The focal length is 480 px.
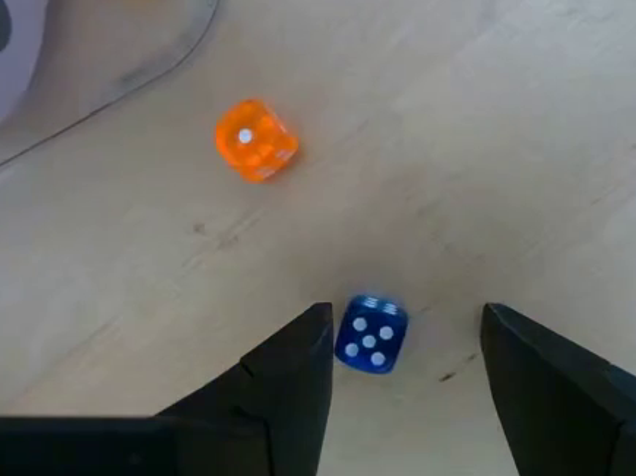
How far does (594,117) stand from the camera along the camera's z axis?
4.13 inches

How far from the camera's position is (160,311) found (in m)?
0.125

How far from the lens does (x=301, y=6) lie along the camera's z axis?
0.114 metres

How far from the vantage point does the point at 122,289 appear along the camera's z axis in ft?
0.415

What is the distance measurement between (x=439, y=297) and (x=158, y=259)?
71mm

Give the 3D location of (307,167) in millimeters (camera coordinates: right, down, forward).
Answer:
(-2, -17, 116)

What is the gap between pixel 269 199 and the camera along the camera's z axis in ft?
0.389

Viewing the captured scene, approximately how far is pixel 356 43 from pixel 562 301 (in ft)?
0.260

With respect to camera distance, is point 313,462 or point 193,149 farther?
point 193,149

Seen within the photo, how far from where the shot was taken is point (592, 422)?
0.061 m

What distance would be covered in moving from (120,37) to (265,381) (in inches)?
3.90

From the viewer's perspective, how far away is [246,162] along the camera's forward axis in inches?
4.28

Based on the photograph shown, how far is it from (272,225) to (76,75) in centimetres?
6.4

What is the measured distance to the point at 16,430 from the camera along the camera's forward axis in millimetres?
38

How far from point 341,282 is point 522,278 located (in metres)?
0.044

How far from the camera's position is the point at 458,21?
0.109 metres

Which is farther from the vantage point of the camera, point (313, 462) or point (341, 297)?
point (341, 297)

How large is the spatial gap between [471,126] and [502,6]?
1.12 inches

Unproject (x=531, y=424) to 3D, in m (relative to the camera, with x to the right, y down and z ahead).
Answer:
(0.037, 0.033, 0.079)

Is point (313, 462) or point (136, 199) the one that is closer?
point (313, 462)

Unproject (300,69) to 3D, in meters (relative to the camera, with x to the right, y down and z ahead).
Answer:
(-0.004, -0.041, 0.115)
